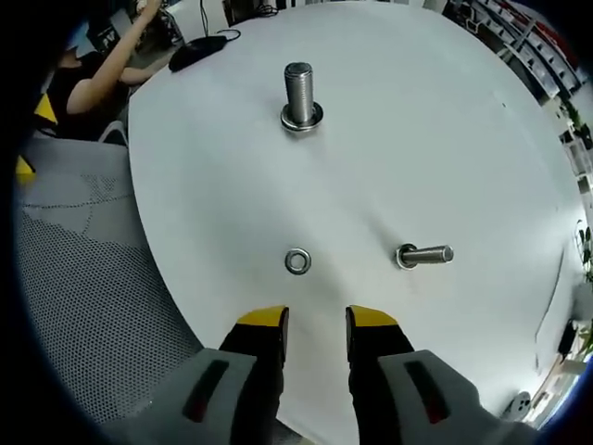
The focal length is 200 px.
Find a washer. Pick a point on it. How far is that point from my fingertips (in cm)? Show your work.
Where the fingertips would meet: pixel (323, 301), depth ~ 12.8 cm
Washer: pixel (296, 261), depth ~ 14.3 cm
Ahead = object depth - fingertip depth = 14.3 - 12.8 = 1.5 cm
Right of the fingertips ~ -1.9 cm
Down from the fingertips ~ -2.6 cm
Distance = sqrt(ahead**2 + right**2 + down**2) = sqrt(1.5**2 + (-1.9)**2 + (-2.6)**2) = 3.6 cm
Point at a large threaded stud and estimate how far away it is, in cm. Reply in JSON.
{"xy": [299, 95], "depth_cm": 11.3}
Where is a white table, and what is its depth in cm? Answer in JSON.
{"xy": [444, 140], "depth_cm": 15.9}
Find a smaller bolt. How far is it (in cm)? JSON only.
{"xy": [423, 256], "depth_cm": 10.1}
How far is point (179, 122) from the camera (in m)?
0.18
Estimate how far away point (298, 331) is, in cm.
13.3
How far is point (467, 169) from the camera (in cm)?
15.2
